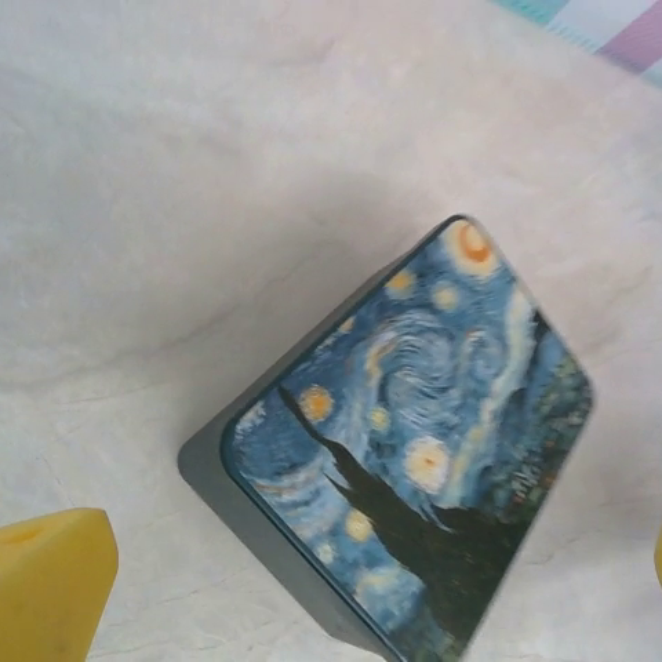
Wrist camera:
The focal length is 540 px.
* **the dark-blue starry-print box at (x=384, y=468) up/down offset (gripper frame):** 7 cm down
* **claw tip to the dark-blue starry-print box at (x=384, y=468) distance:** 12 cm
